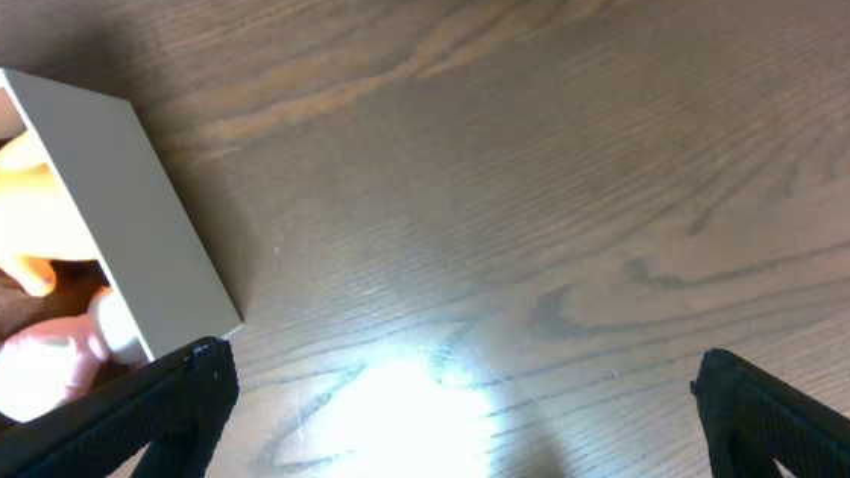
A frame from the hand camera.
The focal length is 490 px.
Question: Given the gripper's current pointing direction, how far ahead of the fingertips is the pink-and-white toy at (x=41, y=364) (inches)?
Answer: Approx. 5.7 inches.

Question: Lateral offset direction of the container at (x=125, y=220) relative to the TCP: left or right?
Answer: I'd say left.

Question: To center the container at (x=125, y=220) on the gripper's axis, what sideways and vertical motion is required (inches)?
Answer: The alignment correction needed for the container at (x=125, y=220) in gripper coordinates is 7.9 inches left and 2.3 inches down.

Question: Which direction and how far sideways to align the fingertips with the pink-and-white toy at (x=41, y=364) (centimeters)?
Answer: 24.5 centimeters left to line up with the pink-and-white toy at (x=41, y=364).

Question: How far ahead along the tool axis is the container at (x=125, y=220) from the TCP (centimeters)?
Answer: About 18.7 centimeters along the axis.

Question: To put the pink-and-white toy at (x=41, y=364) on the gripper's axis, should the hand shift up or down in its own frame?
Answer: In gripper coordinates, pointing straight at the pink-and-white toy at (x=41, y=364) requires the gripper to move down.

